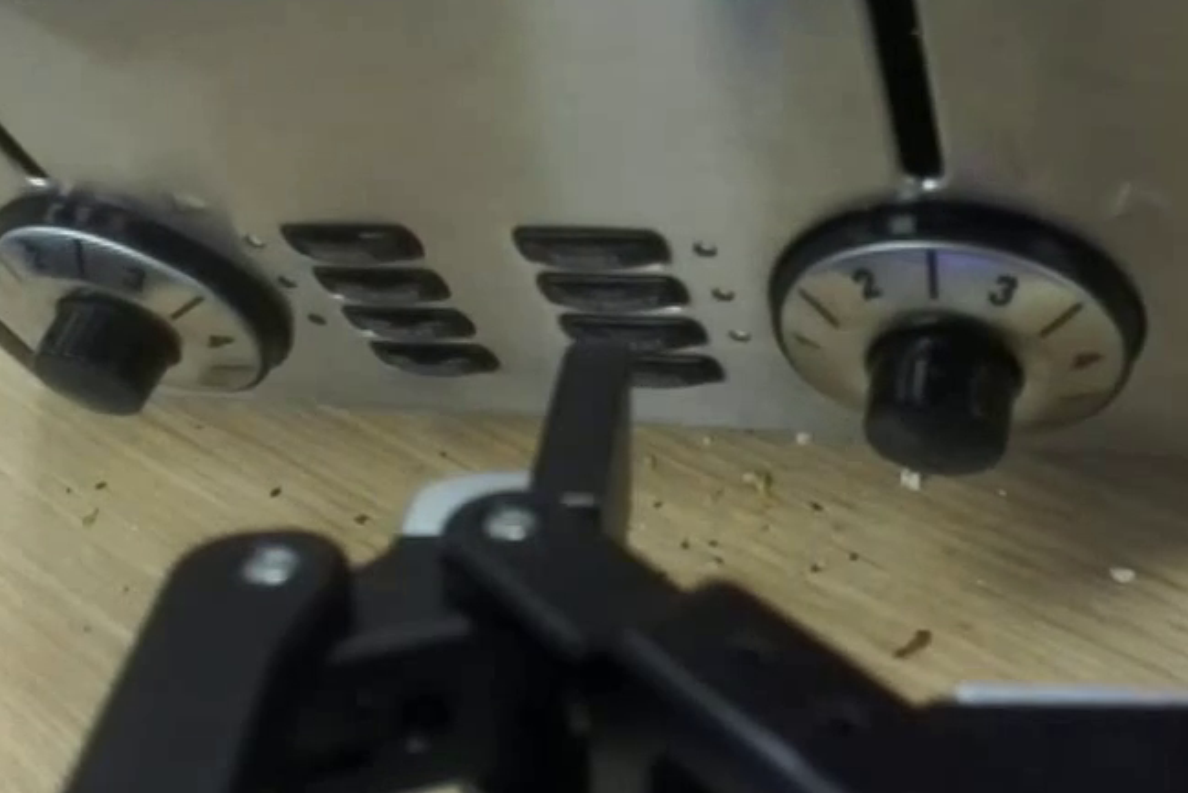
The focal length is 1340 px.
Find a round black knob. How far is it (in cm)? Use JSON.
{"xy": [945, 398], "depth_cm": 17.4}
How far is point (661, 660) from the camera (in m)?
0.089
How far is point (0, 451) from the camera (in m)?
0.279
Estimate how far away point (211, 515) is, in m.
0.256
